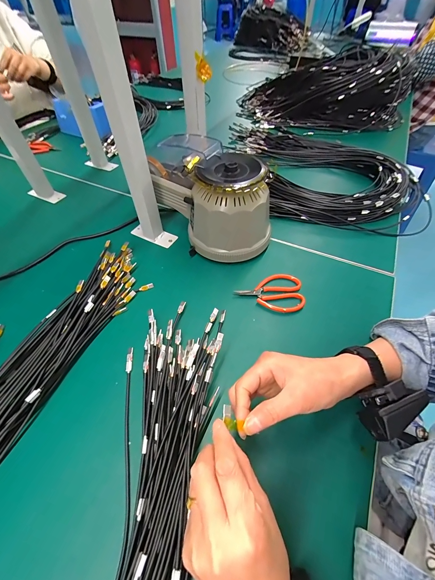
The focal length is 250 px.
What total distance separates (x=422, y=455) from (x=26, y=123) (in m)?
1.504

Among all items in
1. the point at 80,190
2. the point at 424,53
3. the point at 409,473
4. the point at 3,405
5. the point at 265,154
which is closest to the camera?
the point at 409,473

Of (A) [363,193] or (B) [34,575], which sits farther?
(A) [363,193]

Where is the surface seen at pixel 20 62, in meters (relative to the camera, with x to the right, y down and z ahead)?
(-0.602, -0.696, 0.759)

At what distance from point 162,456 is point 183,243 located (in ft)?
1.190

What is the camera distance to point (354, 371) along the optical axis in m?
0.248

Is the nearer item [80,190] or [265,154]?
[80,190]

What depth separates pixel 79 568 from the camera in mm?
249

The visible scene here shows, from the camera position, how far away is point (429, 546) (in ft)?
0.669

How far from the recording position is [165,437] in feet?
0.928

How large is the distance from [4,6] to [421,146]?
1930mm

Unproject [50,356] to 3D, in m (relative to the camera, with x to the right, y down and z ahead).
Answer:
(-0.226, 0.090, 0.334)

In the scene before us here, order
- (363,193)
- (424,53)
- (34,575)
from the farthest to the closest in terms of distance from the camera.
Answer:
(424,53) → (363,193) → (34,575)

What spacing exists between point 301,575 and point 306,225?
513 millimetres

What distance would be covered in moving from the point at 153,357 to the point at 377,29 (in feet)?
7.881

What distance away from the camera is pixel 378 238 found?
0.515 metres

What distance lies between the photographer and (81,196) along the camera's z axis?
24.39 inches

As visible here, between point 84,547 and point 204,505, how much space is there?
20.3cm

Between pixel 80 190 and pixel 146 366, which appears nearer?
pixel 146 366

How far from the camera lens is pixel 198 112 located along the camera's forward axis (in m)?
0.481

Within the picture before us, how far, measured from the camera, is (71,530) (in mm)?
267

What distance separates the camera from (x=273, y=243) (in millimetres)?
504

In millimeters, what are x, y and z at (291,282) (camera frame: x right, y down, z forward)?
(131, -14, 437)
